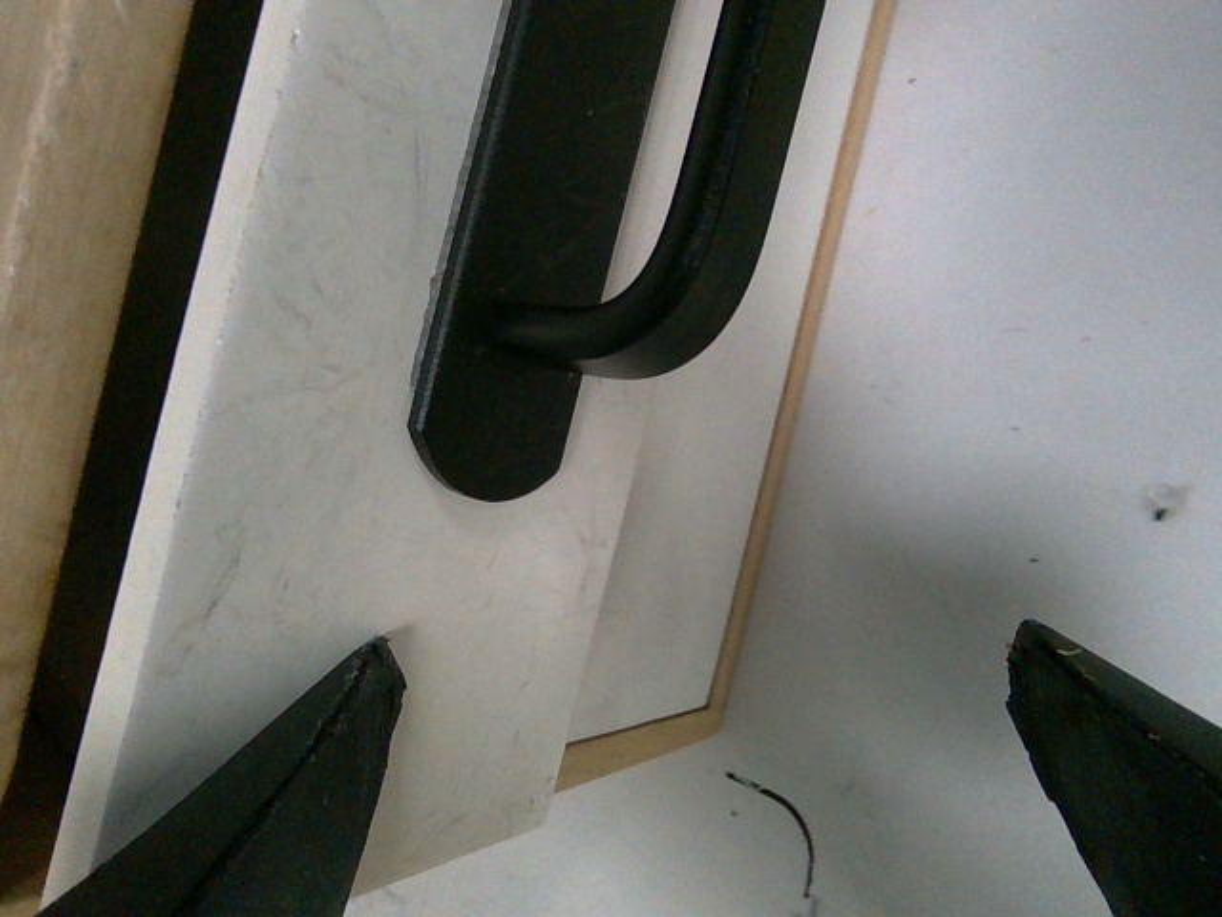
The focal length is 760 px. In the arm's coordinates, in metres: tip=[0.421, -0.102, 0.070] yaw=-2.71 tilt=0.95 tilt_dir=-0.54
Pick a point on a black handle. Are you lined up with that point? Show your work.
Black handle: at (506, 352)
Where the gripper would land if lowered straight down: (953, 639)
Offset right in the picture ≈ -0.014 m
Offset up in the picture ≈ 0.035 m
Picture right, in the arm's axes = (cos(yaw), sin(yaw)) = (cos(-2.71), sin(-2.71)) = (-0.908, -0.418)
Picture up, in the arm's axes = (-sin(yaw), cos(yaw)) = (0.418, -0.908)
Move = offset right × picture right + offset up × picture up = -0.014 × (-0.908, -0.418) + 0.035 × (0.418, -0.908) = (0.027, -0.026) m
Target = tip + move = (0.421, -0.102) + (0.027, -0.026) = (0.448, -0.128) m
Distance to move = √(0.027² + (-0.026)²) = 0.037 m
Lined up (within 0.02 m)? 0.037 ≥ 0.02, so no
